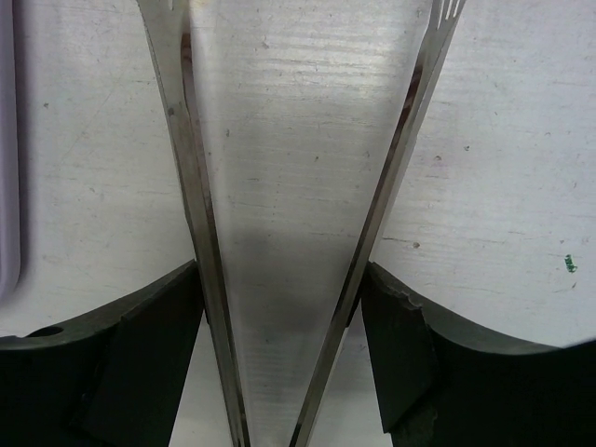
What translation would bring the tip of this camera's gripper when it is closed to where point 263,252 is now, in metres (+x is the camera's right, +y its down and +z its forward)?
(-0.008, -0.007, 0.002)

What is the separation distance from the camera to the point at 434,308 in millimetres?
95

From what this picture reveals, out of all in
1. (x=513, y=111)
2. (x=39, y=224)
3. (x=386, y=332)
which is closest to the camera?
(x=386, y=332)

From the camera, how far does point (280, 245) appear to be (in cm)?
15.0

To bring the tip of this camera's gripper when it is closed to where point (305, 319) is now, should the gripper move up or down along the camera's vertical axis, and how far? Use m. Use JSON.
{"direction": "down", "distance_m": 0.023}

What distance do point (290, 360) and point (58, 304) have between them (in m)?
0.109

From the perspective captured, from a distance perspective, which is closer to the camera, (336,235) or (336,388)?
(336,235)

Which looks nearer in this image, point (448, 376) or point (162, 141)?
point (448, 376)

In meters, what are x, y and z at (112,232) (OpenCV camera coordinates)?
(-0.078, 0.001, 0.152)

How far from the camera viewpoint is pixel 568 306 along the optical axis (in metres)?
0.150

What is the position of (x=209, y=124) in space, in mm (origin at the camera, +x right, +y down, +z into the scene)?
(-34, -39, 137)

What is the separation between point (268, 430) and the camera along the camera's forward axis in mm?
180

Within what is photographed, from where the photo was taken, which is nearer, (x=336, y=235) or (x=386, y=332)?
(x=386, y=332)

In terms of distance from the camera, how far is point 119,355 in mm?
79

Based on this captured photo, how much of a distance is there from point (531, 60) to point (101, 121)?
0.518ft

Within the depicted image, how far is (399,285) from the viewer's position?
0.115 metres

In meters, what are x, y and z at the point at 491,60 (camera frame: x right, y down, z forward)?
(0.067, -0.058, 0.125)

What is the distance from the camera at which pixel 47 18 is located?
5.08 inches

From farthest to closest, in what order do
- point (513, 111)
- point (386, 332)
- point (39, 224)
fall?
point (39, 224) > point (513, 111) > point (386, 332)

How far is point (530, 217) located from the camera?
0.140 metres

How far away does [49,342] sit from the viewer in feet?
0.217

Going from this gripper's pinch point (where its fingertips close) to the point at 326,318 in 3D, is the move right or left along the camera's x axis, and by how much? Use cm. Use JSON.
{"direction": "right", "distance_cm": 1.8}

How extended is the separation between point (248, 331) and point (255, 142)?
82 millimetres

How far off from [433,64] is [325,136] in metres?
0.045

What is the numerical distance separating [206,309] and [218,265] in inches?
0.86

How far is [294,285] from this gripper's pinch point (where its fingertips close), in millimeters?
10

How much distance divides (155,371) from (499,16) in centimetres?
15.5
